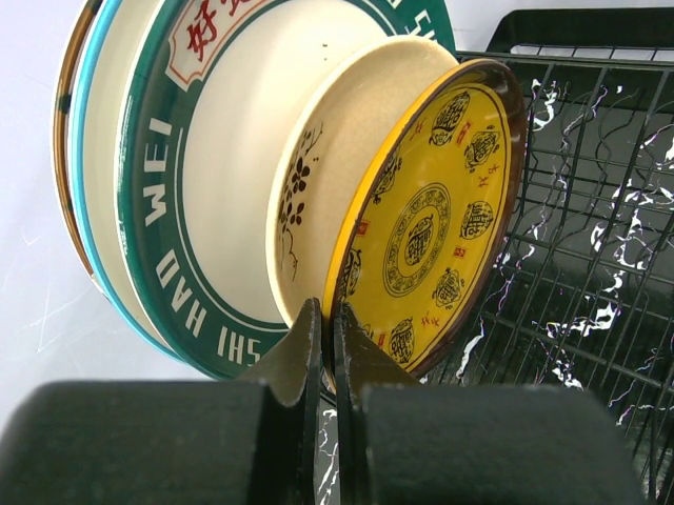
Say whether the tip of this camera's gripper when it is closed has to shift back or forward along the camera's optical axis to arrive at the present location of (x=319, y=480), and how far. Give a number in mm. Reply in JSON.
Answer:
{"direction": "back", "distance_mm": 81}

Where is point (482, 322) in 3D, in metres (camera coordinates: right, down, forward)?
(0.148, 0.068, 0.420)

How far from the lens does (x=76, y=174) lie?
116mm

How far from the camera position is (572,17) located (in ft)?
1.307

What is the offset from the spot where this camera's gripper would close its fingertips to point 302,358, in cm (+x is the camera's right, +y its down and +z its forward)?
(-0.6, 0.3, -6.0)

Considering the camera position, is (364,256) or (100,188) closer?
(100,188)

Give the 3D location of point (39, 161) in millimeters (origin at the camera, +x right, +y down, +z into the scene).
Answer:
(-203, -64, 275)

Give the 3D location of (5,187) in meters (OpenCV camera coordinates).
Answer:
(-0.218, -0.045, 0.266)

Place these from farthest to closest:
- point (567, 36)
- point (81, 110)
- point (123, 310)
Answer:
1. point (567, 36)
2. point (123, 310)
3. point (81, 110)

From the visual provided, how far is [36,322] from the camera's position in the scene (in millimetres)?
307

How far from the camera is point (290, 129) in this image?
6.27 inches

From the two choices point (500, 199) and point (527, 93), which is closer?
point (500, 199)

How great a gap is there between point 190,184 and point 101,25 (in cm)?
5.0

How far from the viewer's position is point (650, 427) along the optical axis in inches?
13.18

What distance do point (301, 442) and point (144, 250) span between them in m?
0.092

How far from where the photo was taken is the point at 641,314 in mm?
357

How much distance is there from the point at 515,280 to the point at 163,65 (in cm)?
38.9

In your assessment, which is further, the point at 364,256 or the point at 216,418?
the point at 364,256

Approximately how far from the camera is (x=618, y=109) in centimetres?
41.7

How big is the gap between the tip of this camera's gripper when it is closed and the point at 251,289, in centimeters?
4.5

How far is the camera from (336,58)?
0.175m

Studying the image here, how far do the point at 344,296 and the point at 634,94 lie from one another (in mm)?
427

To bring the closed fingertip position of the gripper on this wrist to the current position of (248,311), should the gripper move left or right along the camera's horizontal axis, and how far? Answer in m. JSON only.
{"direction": "left", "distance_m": 0.038}

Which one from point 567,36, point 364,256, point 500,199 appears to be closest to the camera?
point 364,256

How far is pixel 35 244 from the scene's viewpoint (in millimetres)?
290

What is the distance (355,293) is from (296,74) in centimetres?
9.1

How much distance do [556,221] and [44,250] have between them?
0.454 meters
